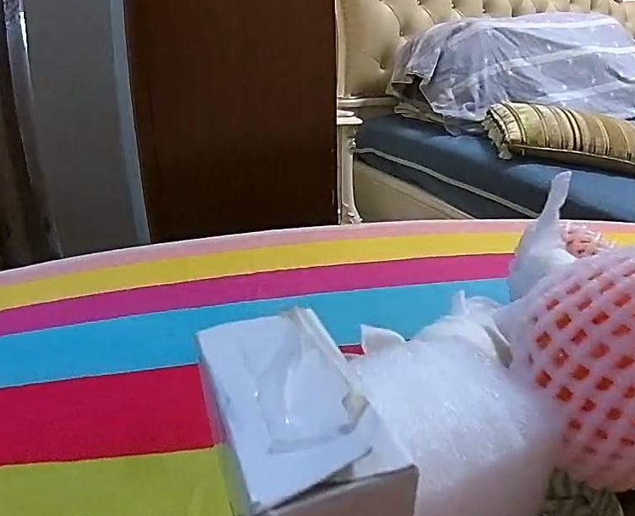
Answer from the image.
estimated depth of the point at (81, 27)	125.1 cm
the point at (387, 301) range from camera	34.6 cm
viewer distance to the point at (269, 441)	10.2 cm
depth reading for the point at (401, 435)	13.7 cm
measured depth of the point at (118, 129)	140.6 cm
range to the point at (84, 429)	23.7 cm
